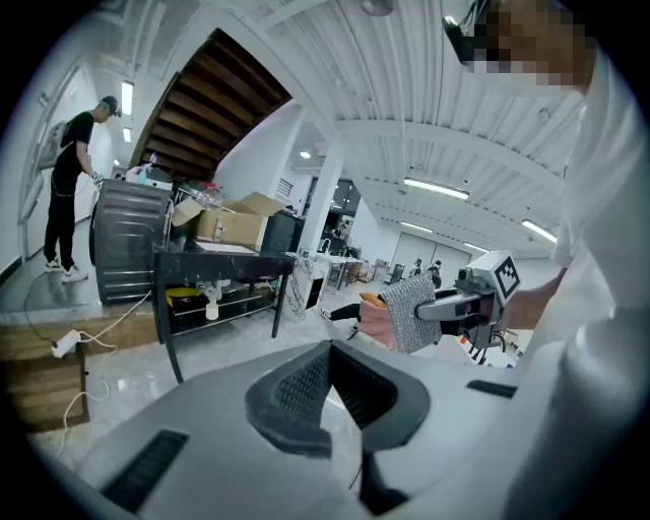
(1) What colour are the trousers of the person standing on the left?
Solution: The trousers are black.
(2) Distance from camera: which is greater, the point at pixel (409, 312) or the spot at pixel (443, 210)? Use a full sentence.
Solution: Between the point at pixel (409, 312) and the spot at pixel (443, 210), the one lying at greater depth is the spot at pixel (443, 210).
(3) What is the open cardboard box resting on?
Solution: The open cardboard box is resting on a dark table.
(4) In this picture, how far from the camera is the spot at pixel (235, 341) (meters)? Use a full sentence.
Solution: The range from the camera to the spot at pixel (235, 341) is 1.21m.
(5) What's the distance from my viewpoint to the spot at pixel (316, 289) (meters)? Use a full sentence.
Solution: From the viewpoint of this photo, the spot at pixel (316, 289) is 1.99m away.
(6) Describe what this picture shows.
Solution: A fisheye view of a bright indoor workspace shows a gripper holding a grey textured cloth, a cluttered dark table, a wooden staircase overhead and a person standing on the left.
